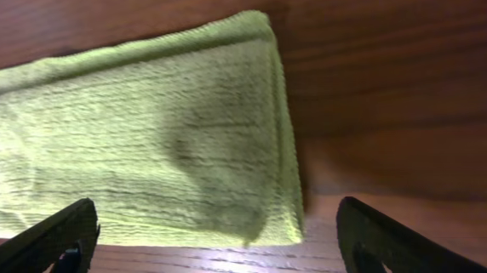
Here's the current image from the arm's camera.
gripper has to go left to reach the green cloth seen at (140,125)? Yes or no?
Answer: Yes.
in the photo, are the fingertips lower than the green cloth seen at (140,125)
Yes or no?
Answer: Yes.
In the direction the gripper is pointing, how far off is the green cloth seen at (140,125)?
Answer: Ignoring sideways offset, the green cloth seen at (140,125) is ahead of the fingertips along the gripper's pointing direction by 1.8 inches.
